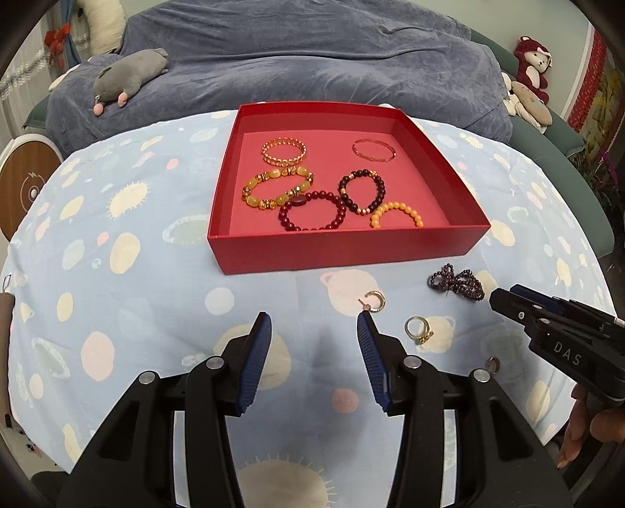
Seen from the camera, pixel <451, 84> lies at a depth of 31 inches.
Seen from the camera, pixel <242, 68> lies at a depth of 28 inches.
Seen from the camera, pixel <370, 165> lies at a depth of 11 inches.
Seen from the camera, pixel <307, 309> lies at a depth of 7 inches.
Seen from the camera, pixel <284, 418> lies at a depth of 5 inches.
